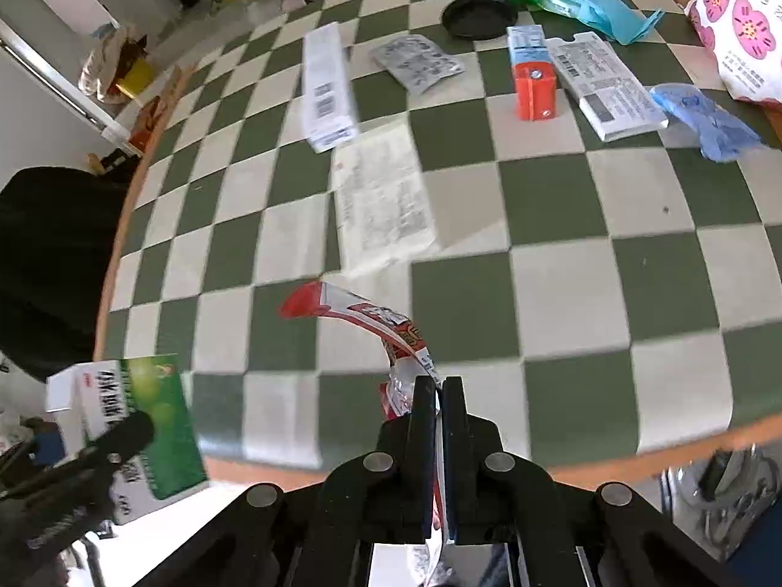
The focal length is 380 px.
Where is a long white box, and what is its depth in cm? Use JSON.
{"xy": [327, 84], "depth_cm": 32.1}
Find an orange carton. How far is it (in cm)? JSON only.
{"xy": [533, 81], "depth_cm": 25.6}
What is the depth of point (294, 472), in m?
0.25
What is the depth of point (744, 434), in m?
0.19
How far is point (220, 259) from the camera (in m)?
0.32
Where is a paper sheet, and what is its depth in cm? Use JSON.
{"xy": [382, 197], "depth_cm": 29.1}
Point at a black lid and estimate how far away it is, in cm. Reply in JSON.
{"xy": [479, 15], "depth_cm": 35.3}
